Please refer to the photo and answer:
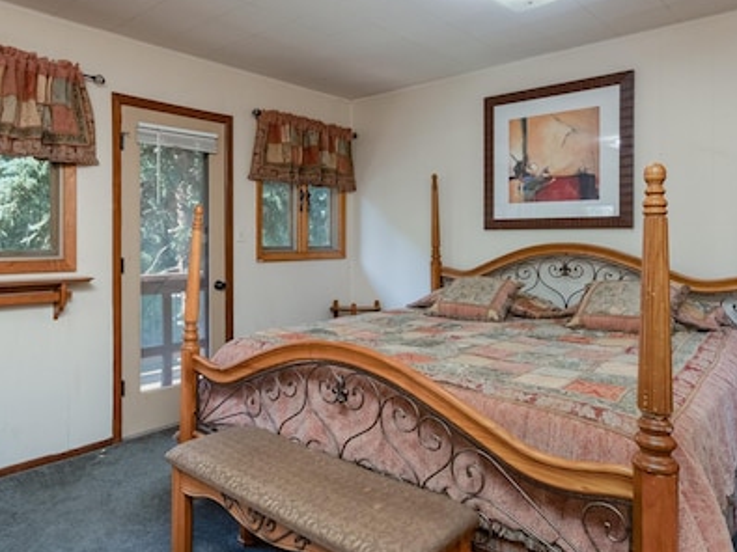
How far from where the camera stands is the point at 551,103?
3.77 m

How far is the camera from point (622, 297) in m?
3.16

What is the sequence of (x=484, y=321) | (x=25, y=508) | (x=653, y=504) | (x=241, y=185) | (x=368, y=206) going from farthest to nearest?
(x=368, y=206) → (x=241, y=185) → (x=484, y=321) → (x=25, y=508) → (x=653, y=504)

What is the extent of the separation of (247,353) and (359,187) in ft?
9.03

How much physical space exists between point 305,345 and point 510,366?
31.0 inches

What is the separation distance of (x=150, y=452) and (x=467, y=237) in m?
2.66

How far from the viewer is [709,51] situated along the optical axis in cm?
326

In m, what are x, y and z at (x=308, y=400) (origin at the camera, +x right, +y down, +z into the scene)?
(-0.24, 0.48, 2.11)

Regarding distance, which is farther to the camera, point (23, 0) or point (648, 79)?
point (648, 79)

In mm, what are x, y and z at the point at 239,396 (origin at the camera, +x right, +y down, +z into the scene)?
(-568, 523, 2365)

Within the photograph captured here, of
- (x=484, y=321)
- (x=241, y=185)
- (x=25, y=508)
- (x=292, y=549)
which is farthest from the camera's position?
(x=241, y=185)

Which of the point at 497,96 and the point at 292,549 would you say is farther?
the point at 497,96

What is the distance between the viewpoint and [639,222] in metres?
3.55

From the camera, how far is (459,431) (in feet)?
5.31

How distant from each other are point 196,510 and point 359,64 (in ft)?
9.97

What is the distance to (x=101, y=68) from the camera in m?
3.14

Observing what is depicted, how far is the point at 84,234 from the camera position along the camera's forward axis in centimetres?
309

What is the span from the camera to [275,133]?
13.6 ft

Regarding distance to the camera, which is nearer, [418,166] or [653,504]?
[653,504]

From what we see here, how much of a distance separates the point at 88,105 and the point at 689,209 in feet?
11.8

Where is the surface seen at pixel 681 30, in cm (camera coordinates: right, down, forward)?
(183, -145, 333)

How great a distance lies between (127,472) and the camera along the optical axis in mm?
2890

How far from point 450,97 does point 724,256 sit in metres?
2.14
